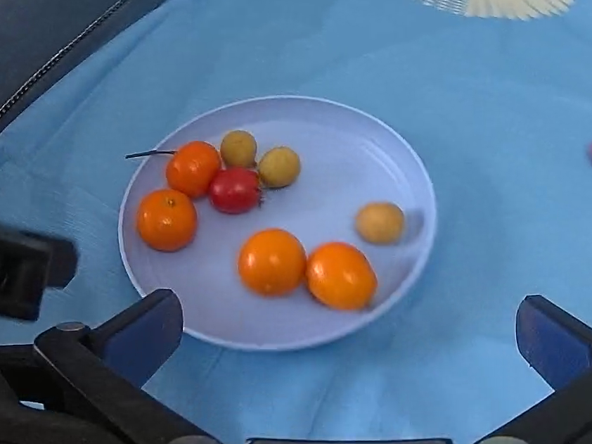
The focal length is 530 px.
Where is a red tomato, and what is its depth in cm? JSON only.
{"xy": [236, 192], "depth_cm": 32.4}
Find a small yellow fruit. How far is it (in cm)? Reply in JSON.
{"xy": [381, 224], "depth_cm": 31.3}
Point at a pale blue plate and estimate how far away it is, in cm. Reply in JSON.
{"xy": [354, 160], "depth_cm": 35.9}
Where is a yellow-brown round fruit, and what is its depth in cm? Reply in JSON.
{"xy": [236, 148], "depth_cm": 35.6}
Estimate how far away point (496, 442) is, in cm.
5.9
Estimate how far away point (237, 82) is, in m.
0.425
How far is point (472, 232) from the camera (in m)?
0.332
